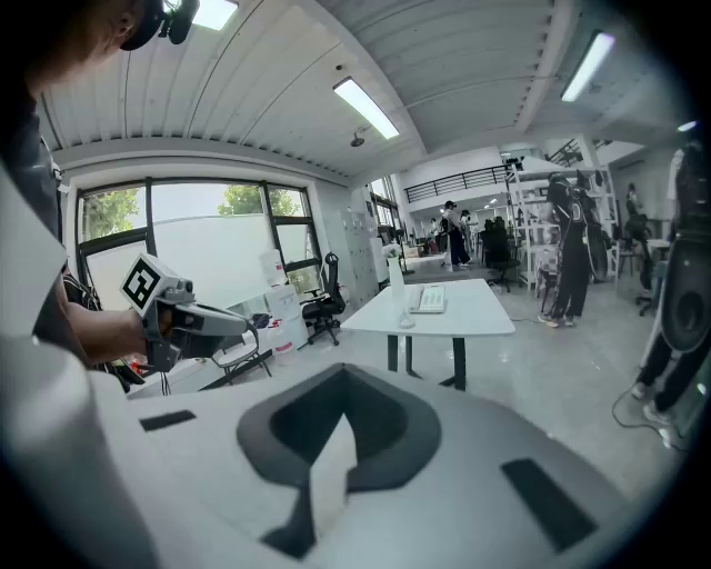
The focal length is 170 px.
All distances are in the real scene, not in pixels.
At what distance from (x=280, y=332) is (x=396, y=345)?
144.1 cm

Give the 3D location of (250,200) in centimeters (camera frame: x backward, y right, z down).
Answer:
(-228.1, -155.3, -133.4)

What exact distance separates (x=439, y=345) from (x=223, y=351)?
7.369 feet

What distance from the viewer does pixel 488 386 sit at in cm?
89.7

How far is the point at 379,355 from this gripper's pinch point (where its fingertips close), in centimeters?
174.9

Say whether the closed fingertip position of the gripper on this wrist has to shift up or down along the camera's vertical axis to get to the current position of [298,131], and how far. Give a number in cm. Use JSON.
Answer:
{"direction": "up", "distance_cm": 215.3}

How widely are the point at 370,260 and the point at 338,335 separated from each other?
5.837 feet

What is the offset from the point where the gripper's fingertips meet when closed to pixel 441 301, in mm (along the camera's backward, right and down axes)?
(-594, 428, 25)

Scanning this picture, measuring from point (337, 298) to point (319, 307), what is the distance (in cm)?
27.8

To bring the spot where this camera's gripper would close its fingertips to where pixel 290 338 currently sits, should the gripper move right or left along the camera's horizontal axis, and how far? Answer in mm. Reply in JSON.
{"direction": "left", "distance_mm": 696}

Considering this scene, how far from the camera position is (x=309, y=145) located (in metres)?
2.147

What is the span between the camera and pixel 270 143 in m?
1.858

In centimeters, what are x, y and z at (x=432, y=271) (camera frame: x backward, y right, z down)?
(-376.6, 201.8, -30.8)

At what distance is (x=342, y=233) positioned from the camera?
2.896 metres

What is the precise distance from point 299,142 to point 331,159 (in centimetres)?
85.4

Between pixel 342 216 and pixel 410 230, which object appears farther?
pixel 410 230

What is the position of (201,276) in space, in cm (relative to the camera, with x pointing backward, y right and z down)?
(-177.8, -191.6, -11.0)

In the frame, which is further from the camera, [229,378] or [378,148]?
[378,148]

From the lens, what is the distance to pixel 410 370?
1.203 metres

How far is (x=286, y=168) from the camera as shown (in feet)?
7.707

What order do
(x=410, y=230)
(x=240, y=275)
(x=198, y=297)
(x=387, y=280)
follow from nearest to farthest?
(x=198, y=297), (x=240, y=275), (x=387, y=280), (x=410, y=230)

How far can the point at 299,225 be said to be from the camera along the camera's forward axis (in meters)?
3.074

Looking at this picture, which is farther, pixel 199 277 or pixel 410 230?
pixel 410 230

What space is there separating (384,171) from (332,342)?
353.8 centimetres

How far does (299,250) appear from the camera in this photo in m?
3.081

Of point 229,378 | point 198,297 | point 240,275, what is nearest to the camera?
point 229,378

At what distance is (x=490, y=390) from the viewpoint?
848 mm
